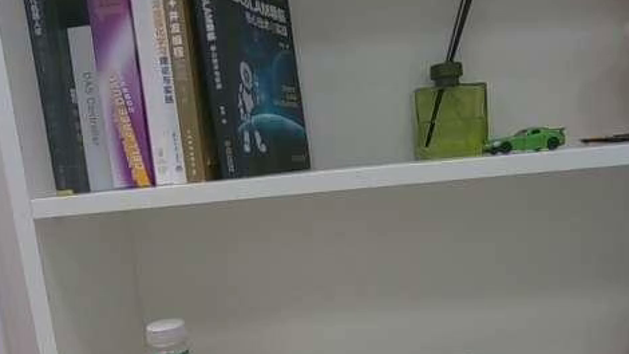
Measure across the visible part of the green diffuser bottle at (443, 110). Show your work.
Real span ≈ 8.8 cm
Edge pixels: (415, 110), (486, 110)
Apparent span = 486 - 415 = 71 px
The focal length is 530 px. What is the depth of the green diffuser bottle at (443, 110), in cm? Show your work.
Distance from the camera = focal length × real span / apparent span = 530 × 8.8 / 71 = 65.7 cm
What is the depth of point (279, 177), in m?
0.481
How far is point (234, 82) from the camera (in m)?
0.527
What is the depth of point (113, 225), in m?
0.672
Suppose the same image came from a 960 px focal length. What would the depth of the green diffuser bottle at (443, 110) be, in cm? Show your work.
Distance from the camera = focal length × real span / apparent span = 960 × 8.8 / 71 = 119.0 cm
